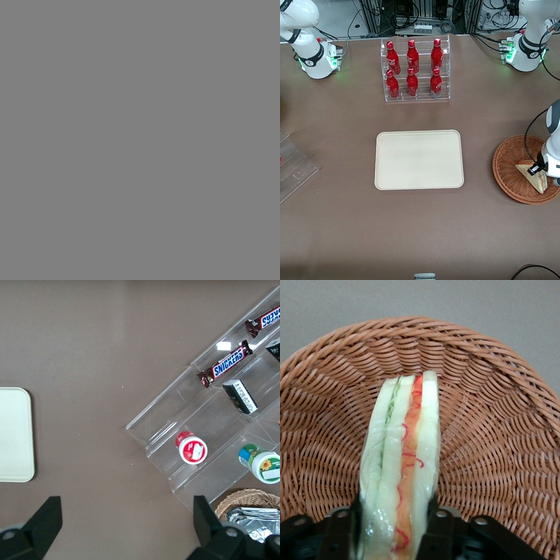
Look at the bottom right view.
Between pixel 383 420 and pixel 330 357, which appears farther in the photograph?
pixel 330 357

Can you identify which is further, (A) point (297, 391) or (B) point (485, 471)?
(B) point (485, 471)

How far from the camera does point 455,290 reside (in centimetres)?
22.2

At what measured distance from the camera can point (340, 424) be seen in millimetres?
218

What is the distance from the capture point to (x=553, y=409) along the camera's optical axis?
175mm

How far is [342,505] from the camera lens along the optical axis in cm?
22.8

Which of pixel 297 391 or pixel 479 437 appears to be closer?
pixel 297 391

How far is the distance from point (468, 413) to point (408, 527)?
0.129 m

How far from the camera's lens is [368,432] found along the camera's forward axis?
0.151 metres

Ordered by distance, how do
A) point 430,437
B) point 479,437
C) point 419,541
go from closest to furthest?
1. point 419,541
2. point 430,437
3. point 479,437

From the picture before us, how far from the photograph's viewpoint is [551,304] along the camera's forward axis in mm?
224

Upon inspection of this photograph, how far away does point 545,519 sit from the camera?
19.7cm

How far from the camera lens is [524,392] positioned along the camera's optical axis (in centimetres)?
17.6

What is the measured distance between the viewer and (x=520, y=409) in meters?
0.191

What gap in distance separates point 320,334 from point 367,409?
9.0 centimetres

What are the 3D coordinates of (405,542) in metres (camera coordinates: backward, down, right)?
(-0.119, 0.065, -0.008)

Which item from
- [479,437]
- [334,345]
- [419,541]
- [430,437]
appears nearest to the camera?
[419,541]

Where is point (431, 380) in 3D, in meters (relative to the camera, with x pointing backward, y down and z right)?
(-0.173, -0.030, 0.009)

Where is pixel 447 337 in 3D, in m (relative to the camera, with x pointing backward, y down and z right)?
(-0.170, -0.061, 0.021)

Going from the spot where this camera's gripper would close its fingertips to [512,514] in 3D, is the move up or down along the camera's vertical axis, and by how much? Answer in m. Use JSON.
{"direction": "down", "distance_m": 0.040}

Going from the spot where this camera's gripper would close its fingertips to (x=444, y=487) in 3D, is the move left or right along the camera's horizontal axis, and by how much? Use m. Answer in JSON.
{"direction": "right", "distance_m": 0.040}

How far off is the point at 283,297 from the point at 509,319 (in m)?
0.223

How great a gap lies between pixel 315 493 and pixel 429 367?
0.554 ft

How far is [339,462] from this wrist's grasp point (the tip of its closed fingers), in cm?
9.1

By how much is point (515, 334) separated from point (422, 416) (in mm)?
143

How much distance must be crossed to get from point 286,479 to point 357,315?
17.5 cm

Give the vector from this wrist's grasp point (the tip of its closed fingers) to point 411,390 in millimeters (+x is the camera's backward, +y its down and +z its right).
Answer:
(-6, -76, 9)
